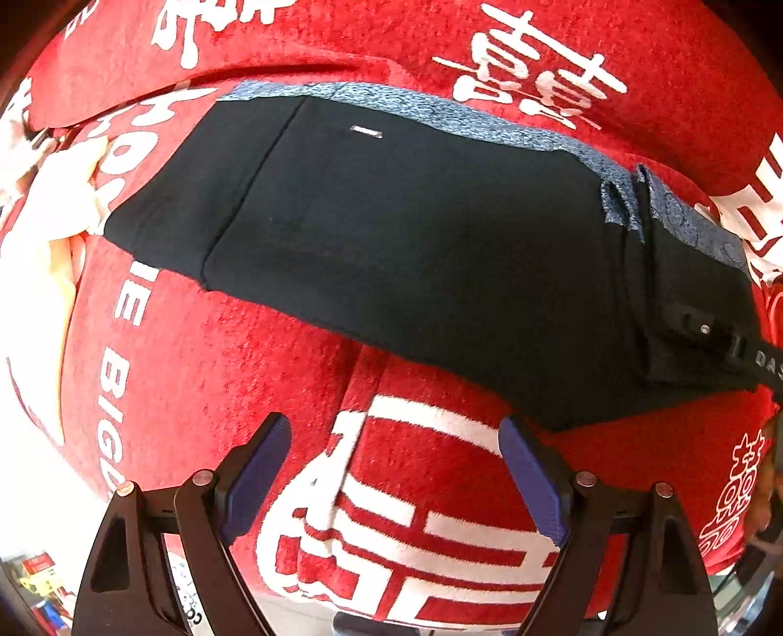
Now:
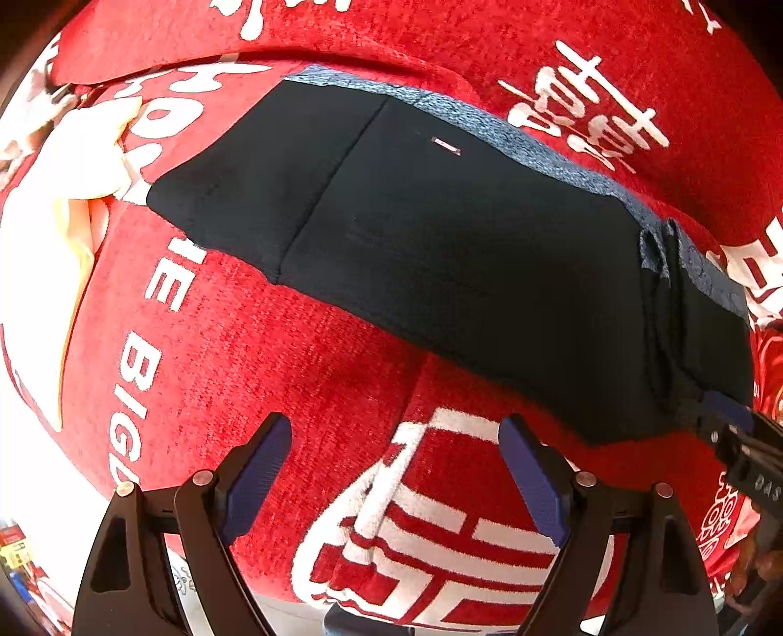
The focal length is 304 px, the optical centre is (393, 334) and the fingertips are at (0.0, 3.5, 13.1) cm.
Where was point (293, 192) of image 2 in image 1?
[216, 205]
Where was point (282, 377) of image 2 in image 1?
[222, 375]
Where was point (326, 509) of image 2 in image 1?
[276, 500]
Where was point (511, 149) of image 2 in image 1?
[440, 122]
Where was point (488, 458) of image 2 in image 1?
[432, 446]
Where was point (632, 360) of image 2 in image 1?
[601, 329]
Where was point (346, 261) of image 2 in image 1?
[264, 263]
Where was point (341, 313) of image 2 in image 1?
[269, 310]
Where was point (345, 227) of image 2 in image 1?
[263, 230]
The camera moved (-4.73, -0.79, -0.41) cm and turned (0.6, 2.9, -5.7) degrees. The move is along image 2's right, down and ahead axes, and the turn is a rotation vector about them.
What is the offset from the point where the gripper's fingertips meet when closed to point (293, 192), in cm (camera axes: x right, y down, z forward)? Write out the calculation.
In image 1: (216, 205)
Lens distortion: too large to triangulate
Depth ≈ 13.7 cm
Right of the camera ≈ -5.1 cm
Down from the camera ≈ -7.2 cm
Offset = (right, down, depth) - fingertips = (-5.1, -7.2, 13.7) - (0.0, 3.5, 13.1) = (-5.1, -10.7, 0.6) cm
If I closed now, would that point be between the fingertips? no
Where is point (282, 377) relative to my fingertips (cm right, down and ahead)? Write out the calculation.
In image 1: (222, 375)
Lens distortion: too large to triangulate
Depth ≈ 15.0 cm
Right of the camera ≈ -5.8 cm
Down from the camera ≈ 2.3 cm
Offset = (right, down, depth) - fingertips = (-5.8, 2.3, 15.0) - (0.0, 3.5, 13.1) = (-5.8, -1.2, 1.9) cm
If I closed now, would that point be between the fingertips? no
